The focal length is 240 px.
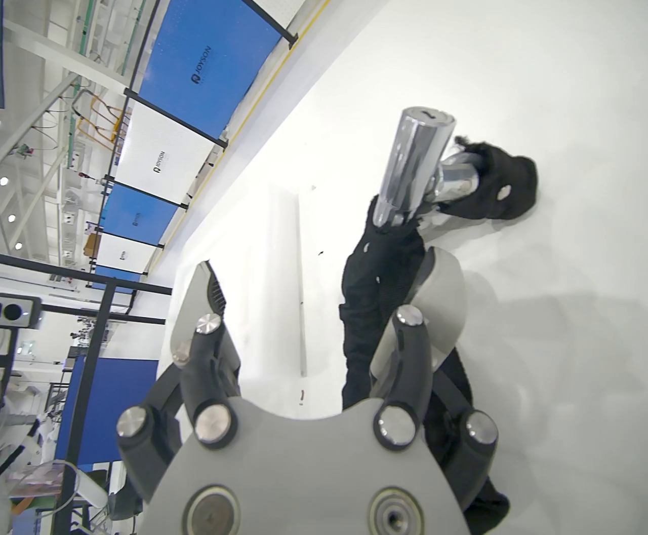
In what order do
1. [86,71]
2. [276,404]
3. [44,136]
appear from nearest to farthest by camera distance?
1. [276,404]
2. [86,71]
3. [44,136]

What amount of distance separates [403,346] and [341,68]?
0.356 metres

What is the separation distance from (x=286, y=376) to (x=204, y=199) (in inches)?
142.50

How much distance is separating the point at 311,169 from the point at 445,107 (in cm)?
15.4

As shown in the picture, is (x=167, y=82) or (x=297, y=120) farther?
(x=167, y=82)

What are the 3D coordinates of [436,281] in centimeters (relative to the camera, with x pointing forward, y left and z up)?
(8.3, -4.3, -0.7)

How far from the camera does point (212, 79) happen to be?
8.675ft

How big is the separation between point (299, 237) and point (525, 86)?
214 millimetres

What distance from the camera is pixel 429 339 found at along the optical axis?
78 millimetres

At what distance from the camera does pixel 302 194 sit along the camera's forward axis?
11.33 inches

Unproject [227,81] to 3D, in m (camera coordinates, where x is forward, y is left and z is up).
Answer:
(2.687, 0.958, 2.071)

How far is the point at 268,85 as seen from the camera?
2.461 metres

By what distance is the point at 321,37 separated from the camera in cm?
182.1

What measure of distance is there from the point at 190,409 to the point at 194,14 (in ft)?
11.004

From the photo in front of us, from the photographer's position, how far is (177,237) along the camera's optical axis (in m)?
4.121

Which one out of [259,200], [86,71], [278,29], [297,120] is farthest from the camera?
[86,71]

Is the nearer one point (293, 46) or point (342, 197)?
point (342, 197)

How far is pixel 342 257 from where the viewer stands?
21.3 centimetres

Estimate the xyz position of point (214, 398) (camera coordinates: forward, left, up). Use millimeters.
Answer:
(65, 26, -36)

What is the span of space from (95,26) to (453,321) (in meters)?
5.070

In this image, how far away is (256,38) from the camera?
235.8 cm

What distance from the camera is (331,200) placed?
24.4 cm

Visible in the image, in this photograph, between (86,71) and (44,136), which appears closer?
(86,71)
